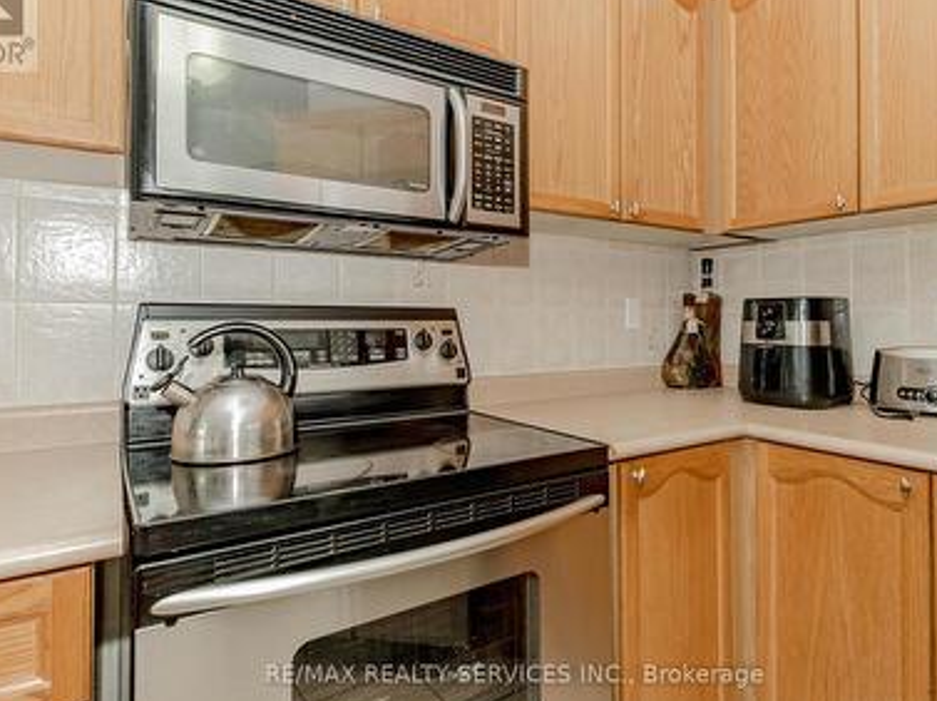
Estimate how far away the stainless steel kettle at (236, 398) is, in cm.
99.4
